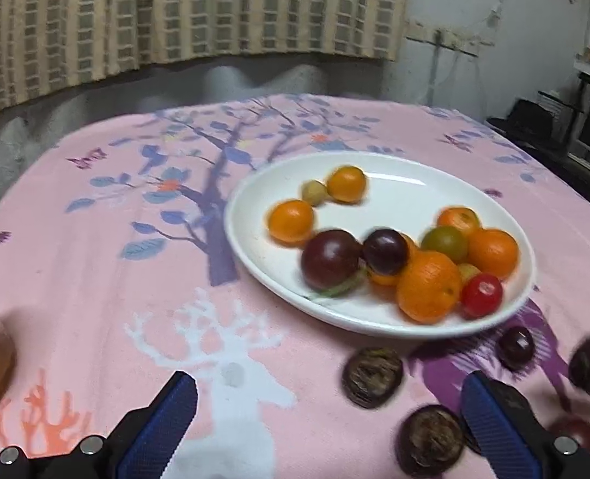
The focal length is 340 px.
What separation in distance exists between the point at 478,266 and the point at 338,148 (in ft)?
0.938

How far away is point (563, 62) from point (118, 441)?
1.852m

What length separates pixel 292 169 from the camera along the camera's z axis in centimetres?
34.1

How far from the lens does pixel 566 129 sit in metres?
1.161

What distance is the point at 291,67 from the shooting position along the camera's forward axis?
40.05 inches

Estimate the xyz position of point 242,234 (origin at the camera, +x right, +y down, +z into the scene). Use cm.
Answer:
(-3.9, -0.4, 24.8)

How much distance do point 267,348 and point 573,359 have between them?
0.596ft

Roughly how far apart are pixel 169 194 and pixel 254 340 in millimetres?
215

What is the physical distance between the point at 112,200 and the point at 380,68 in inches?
41.68

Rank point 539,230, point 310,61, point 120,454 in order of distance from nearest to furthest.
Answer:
point 120,454, point 539,230, point 310,61

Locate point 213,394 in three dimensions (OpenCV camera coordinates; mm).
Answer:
(-47, 84, 168)

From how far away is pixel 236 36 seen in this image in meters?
0.889

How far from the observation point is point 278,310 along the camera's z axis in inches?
8.64

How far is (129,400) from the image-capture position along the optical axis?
158 millimetres

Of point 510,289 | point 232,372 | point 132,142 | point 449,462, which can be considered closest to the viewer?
point 449,462

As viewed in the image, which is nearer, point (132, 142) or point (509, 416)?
point (509, 416)

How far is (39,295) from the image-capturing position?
217 mm

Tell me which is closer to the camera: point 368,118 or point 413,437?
point 413,437

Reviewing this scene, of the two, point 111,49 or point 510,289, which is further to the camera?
point 111,49

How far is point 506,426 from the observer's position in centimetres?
6.5

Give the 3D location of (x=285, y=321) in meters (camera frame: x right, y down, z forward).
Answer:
(-0.006, 0.053, 0.212)

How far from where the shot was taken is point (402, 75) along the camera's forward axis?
1.099m

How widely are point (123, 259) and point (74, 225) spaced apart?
100 millimetres
